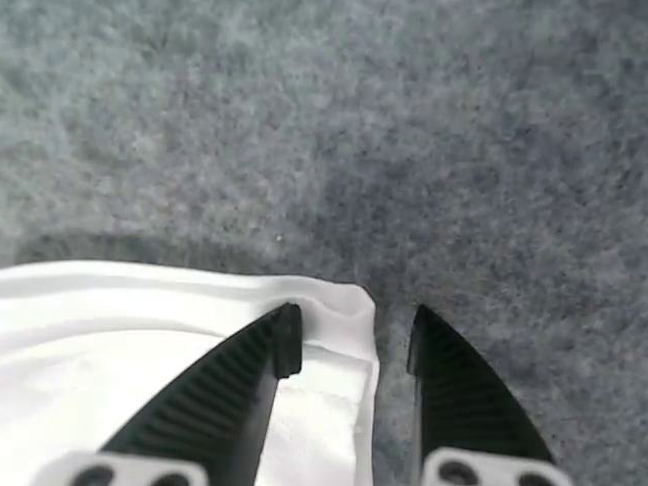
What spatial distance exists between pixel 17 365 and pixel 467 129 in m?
0.132

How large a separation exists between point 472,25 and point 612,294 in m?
0.078

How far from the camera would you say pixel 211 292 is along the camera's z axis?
11.9cm

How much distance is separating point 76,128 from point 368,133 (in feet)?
0.224

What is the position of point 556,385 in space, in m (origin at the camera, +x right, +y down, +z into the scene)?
(0.066, 0.041, 0.131)

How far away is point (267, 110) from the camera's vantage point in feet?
0.350

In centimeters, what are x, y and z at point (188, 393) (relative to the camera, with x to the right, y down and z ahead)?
(-2.7, 3.0, 9.4)

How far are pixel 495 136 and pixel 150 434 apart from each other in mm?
95

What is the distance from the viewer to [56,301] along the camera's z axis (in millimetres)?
120

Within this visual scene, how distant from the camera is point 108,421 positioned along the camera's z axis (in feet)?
0.431

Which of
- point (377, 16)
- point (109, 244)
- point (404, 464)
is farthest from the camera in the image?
point (404, 464)

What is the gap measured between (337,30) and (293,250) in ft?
0.173

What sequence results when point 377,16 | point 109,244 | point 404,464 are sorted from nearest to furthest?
1. point 377,16
2. point 109,244
3. point 404,464

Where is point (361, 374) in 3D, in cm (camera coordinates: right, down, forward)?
(1.0, 3.6, 12.5)

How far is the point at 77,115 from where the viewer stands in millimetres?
108

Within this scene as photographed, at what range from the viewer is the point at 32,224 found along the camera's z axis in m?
0.118

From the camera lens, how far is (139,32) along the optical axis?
0.101m

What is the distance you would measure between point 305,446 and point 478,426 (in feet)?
0.210

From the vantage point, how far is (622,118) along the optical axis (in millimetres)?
105

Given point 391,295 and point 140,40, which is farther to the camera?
point 391,295

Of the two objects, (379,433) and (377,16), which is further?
(379,433)

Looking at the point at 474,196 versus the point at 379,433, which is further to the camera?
the point at 379,433

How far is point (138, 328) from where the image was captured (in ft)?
0.403
